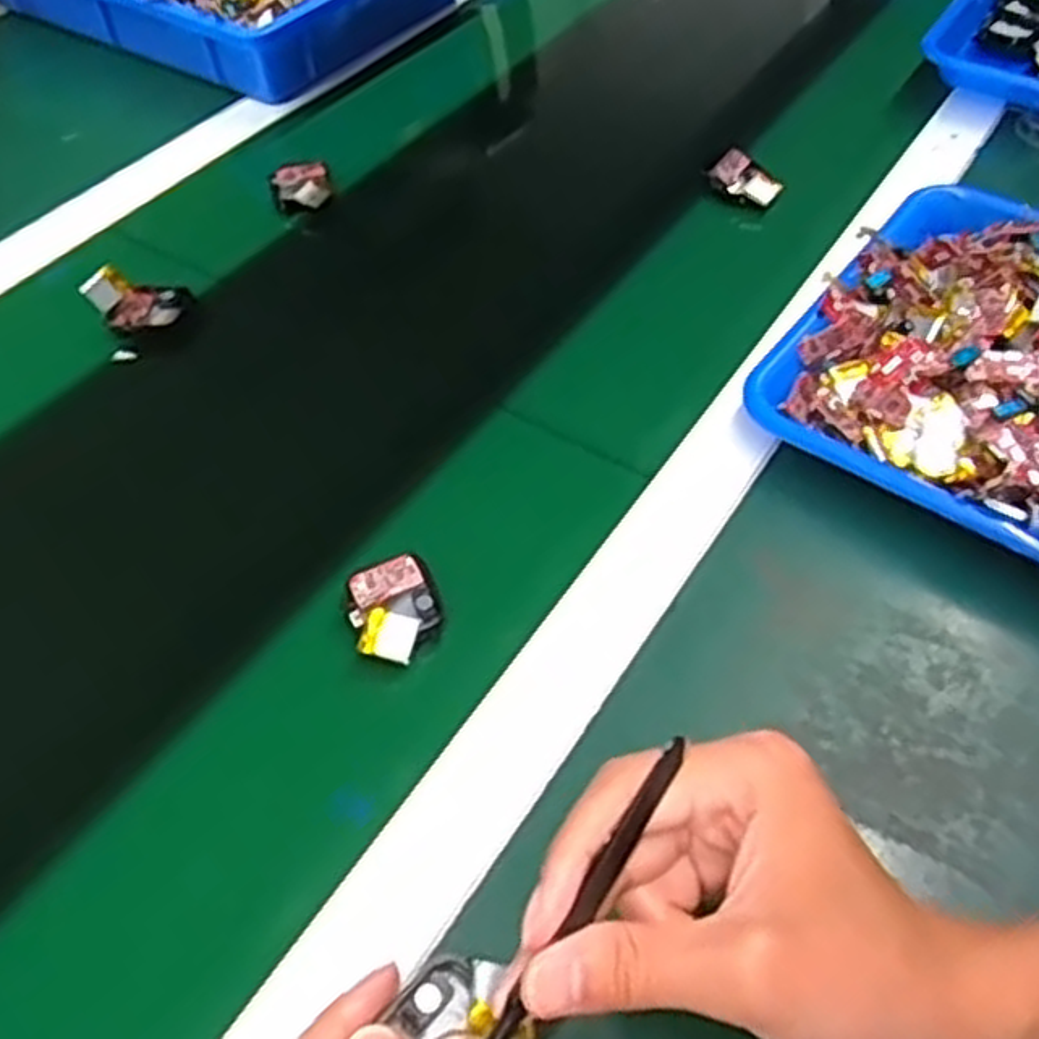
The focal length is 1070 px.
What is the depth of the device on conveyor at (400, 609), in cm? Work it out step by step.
Edge pixels: (402, 553), (402, 666)
Real span ≈ 4.9 cm
Span in pixels = 666 - 553 = 113 px
Depth = focal length × real span / span in pixels = 1070 × 4.9 / 113 = 46.4 cm
